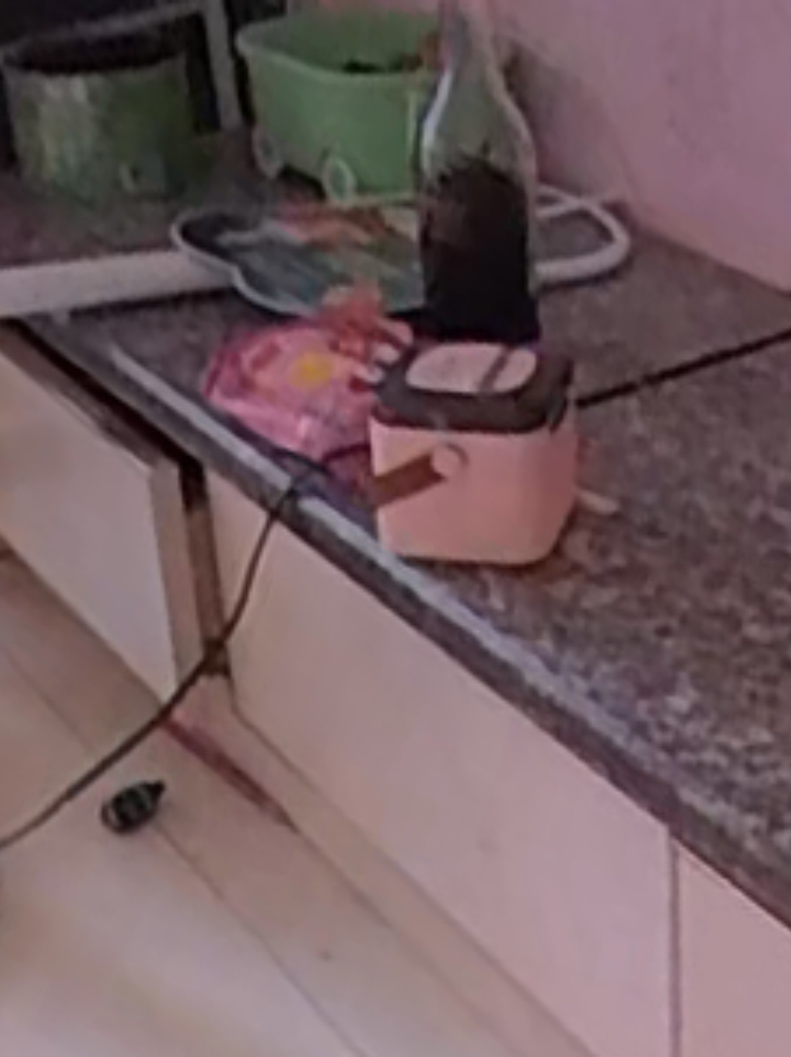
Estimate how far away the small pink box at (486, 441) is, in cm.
101.0
